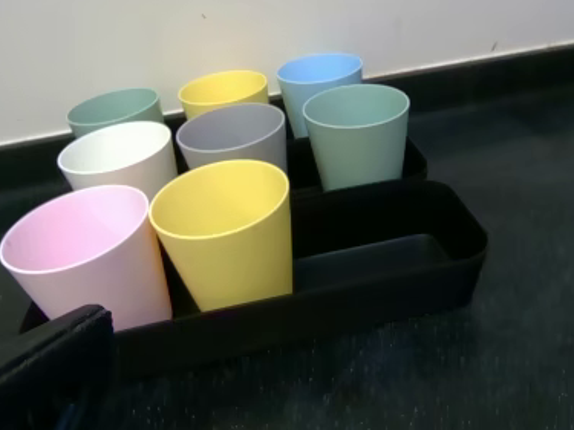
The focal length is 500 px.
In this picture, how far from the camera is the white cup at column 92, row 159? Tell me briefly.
The camera is 37.9 centimetres from the white cup at column 92, row 159.
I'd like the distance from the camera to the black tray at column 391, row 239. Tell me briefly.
I'd estimate 36.6 centimetres.
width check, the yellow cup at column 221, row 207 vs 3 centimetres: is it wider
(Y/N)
Y.
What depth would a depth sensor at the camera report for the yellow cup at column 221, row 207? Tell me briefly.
The yellow cup at column 221, row 207 sits about 32.4 centimetres away.
